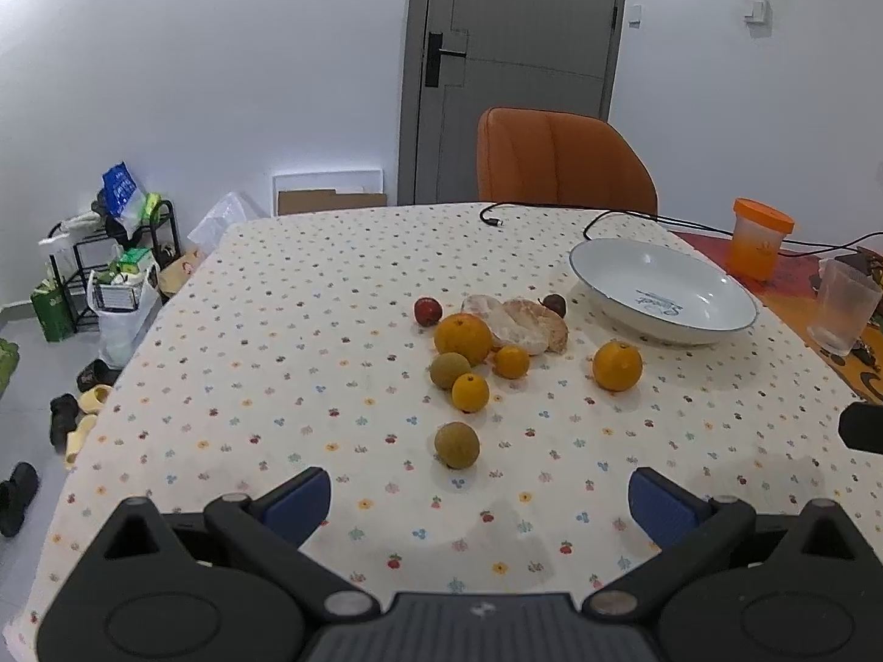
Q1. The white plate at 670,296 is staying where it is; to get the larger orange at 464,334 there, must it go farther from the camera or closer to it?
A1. farther

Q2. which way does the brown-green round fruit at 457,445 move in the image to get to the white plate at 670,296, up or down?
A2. up

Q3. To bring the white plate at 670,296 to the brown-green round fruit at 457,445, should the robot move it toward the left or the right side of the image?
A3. left

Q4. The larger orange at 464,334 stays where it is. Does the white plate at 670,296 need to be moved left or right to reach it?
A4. left

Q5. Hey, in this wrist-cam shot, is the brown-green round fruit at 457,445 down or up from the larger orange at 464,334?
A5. down

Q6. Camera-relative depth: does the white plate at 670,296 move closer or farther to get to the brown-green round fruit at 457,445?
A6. closer

